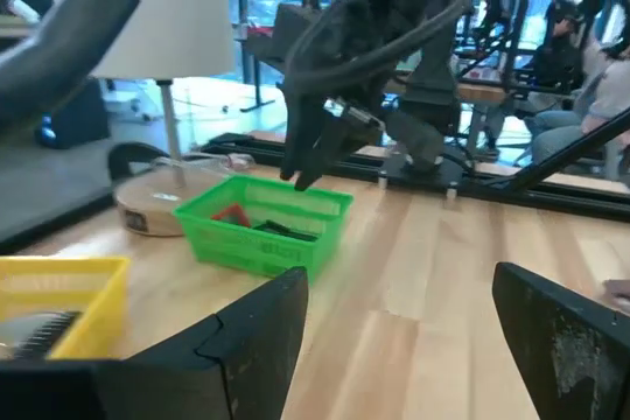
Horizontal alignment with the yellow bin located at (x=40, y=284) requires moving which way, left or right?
left
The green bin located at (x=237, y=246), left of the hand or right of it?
left
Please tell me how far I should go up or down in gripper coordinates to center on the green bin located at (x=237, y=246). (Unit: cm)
9.3 cm down
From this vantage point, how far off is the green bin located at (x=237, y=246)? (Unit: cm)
35.1 cm
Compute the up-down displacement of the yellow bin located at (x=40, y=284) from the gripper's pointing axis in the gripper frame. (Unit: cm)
9.0 cm down
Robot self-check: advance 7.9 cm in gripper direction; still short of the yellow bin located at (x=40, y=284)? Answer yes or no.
yes
